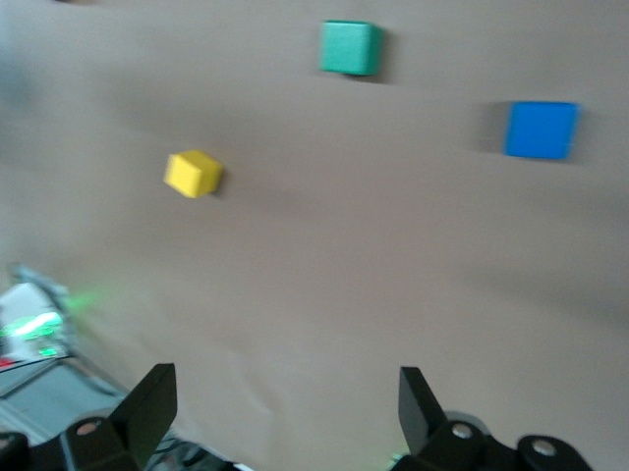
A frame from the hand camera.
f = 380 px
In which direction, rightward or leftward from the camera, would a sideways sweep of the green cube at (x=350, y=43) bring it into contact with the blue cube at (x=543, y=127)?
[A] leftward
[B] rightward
B
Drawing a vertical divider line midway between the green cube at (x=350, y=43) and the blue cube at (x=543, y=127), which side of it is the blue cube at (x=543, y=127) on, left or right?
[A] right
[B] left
A
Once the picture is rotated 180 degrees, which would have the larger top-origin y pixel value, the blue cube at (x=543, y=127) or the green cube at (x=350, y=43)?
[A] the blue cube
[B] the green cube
B
